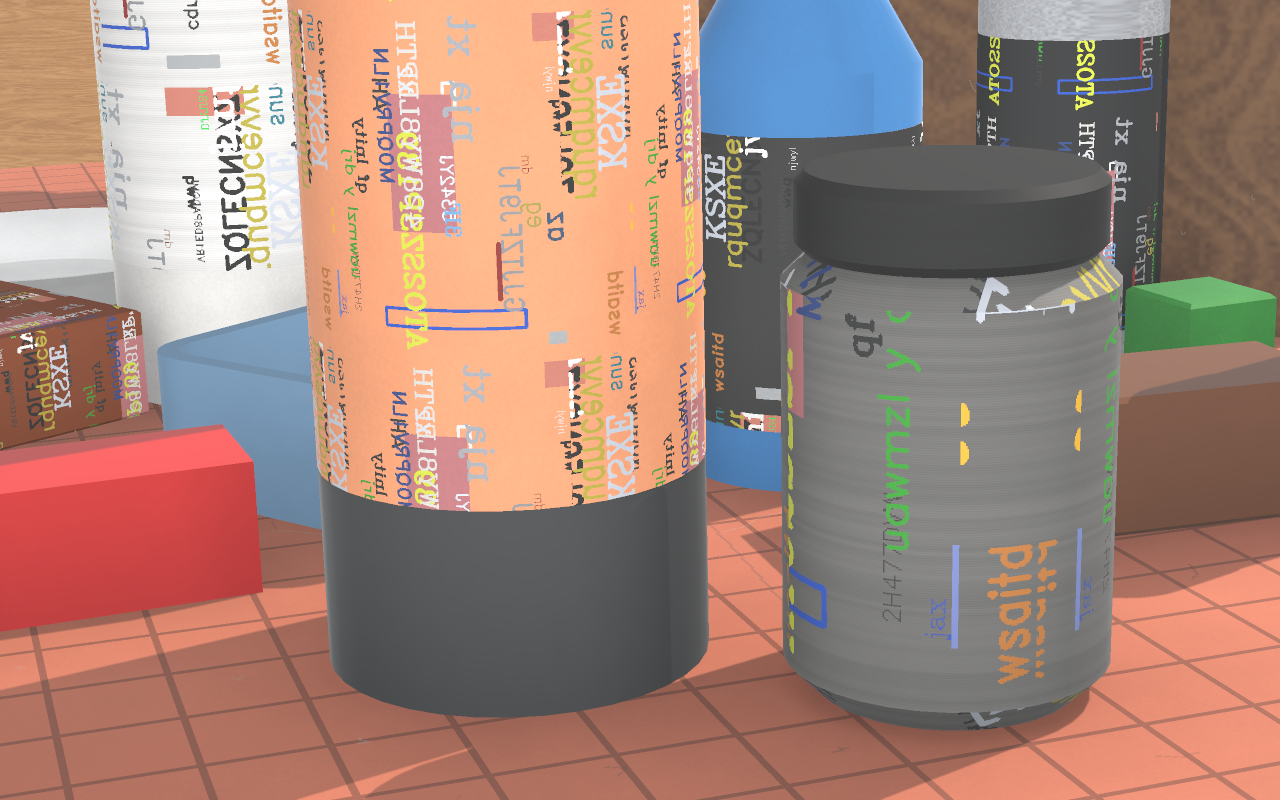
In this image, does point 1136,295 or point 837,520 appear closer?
point 837,520

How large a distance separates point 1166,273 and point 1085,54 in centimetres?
11.0

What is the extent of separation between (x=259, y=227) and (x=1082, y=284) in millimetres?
299

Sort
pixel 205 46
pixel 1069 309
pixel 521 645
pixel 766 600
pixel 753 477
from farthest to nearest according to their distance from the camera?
pixel 205 46, pixel 753 477, pixel 766 600, pixel 521 645, pixel 1069 309

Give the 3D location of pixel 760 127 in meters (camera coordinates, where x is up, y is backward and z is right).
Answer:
(0.064, -0.514, 0.028)

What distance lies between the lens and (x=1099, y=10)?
601 millimetres

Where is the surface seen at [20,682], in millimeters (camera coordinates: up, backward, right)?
(-55, -427, -121)

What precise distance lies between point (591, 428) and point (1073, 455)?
3.36 inches

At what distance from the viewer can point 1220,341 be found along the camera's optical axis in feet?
1.965

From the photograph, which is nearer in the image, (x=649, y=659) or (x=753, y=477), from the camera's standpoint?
(x=649, y=659)

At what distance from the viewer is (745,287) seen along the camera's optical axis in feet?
1.726

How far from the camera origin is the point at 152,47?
0.601 meters

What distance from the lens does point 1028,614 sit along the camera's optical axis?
1.260ft

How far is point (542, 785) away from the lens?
376 millimetres

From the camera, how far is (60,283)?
731mm

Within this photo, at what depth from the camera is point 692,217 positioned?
0.407m

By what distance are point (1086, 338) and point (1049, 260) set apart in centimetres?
1.6
